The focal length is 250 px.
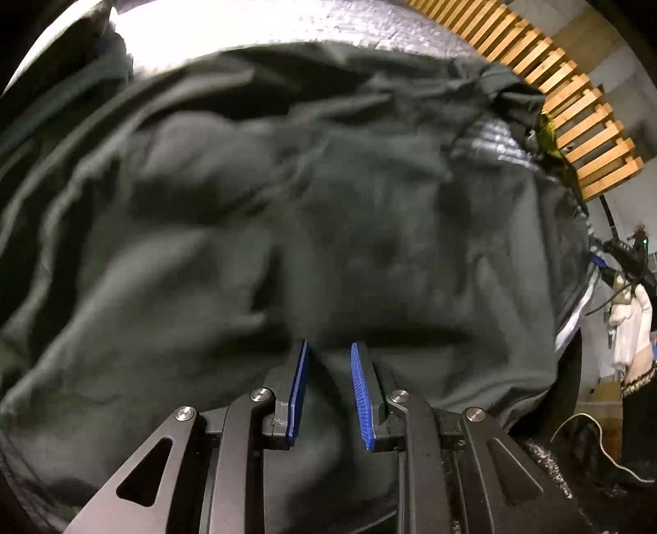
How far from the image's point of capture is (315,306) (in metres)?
0.139

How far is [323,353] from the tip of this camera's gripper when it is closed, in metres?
0.009

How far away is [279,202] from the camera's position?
149 millimetres

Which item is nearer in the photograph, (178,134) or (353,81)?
(178,134)

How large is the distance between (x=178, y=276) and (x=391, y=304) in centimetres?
12.6

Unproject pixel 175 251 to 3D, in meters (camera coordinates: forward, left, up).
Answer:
(0.120, 0.085, 0.015)

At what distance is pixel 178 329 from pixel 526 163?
18.56 inches

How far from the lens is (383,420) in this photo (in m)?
0.072

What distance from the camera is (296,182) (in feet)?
0.511

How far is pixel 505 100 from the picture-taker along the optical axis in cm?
27.1

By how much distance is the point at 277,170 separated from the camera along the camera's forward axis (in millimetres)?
153

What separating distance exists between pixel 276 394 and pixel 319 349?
0.055m

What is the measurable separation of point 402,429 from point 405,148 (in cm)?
21.0

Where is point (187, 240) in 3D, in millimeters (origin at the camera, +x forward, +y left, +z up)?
(125, 81, 22)

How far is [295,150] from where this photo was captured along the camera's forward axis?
162 millimetres

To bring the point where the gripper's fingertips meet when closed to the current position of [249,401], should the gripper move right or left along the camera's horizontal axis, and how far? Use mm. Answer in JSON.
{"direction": "left", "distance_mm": 27}

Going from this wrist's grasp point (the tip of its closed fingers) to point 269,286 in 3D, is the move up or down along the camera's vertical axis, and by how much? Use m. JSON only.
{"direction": "up", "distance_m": 0.031}

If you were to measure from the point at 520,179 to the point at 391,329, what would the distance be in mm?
301

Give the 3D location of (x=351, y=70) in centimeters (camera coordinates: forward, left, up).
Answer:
(19.2, -2.0, 21.3)

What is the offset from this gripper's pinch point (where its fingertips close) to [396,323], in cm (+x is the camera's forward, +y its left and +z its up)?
(2.1, -4.0, 0.7)

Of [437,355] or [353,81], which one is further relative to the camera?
[353,81]

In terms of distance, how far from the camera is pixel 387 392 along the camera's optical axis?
85mm

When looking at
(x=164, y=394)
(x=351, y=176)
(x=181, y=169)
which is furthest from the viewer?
(x=351, y=176)

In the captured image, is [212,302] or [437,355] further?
[437,355]

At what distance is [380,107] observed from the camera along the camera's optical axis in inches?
7.89

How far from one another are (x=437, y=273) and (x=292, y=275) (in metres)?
0.102

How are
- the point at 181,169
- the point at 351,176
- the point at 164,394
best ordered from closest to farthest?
the point at 164,394 → the point at 181,169 → the point at 351,176
